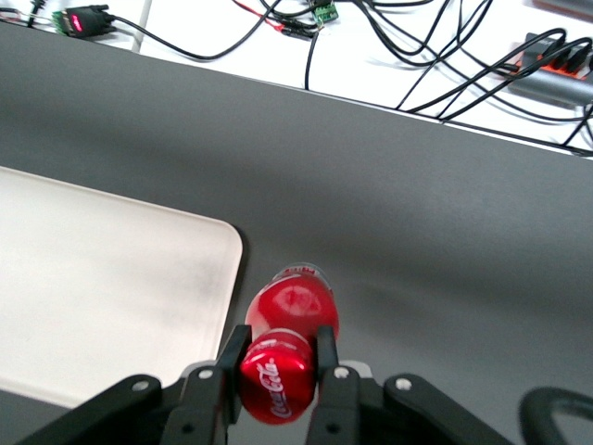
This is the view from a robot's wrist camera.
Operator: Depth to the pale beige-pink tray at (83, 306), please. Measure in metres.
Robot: 0.449 metres.
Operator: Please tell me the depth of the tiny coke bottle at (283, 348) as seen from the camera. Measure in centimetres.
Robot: 12.2 centimetres.
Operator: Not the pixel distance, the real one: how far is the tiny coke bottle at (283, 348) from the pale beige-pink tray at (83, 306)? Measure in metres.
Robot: 0.428 metres.
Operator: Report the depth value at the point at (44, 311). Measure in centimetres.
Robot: 45.0 centimetres.
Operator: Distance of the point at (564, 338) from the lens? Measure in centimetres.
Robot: 42.3 centimetres.
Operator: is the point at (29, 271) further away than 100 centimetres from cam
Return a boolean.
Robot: False
